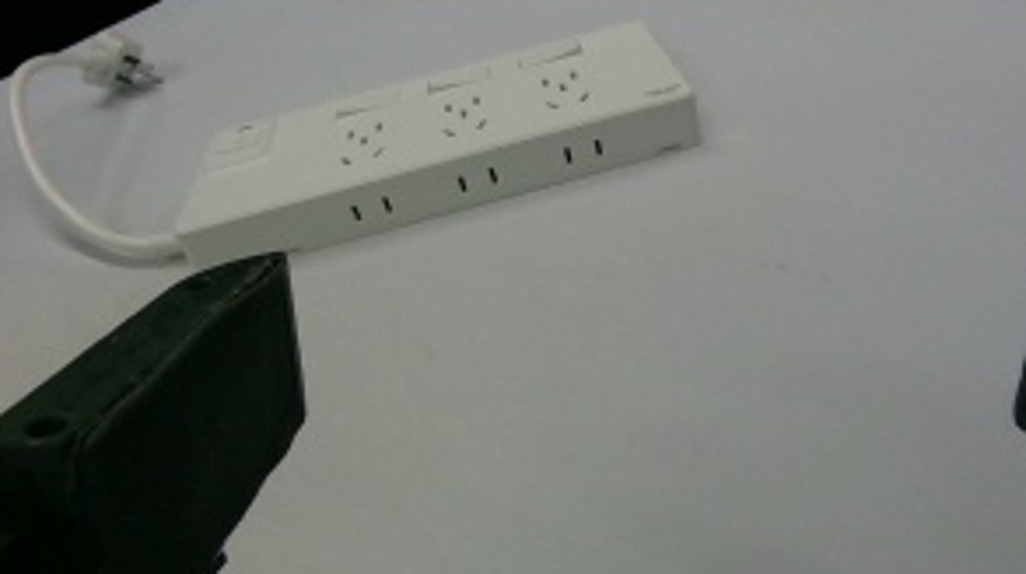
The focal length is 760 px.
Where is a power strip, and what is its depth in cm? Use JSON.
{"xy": [481, 131], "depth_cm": 30.9}
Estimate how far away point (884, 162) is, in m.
0.282
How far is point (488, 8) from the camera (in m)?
0.491
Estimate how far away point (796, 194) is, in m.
0.277
